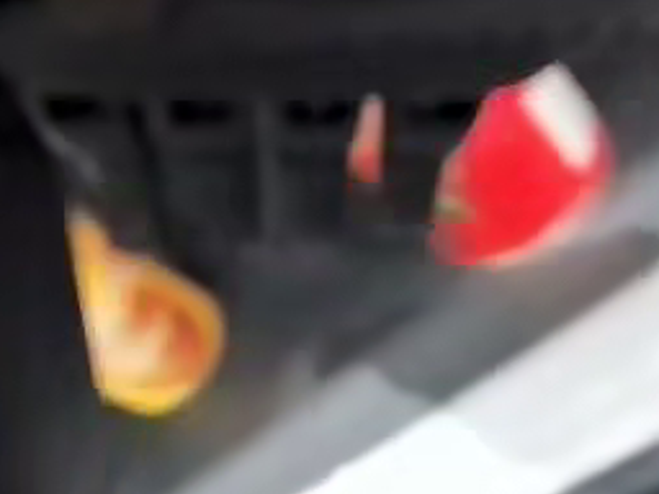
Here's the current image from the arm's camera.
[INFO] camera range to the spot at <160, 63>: 2.7 inches.
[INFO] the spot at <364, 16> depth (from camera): 2.4 inches.
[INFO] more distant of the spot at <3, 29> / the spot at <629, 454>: The spot at <629, 454>.
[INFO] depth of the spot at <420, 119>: 3.2 inches.
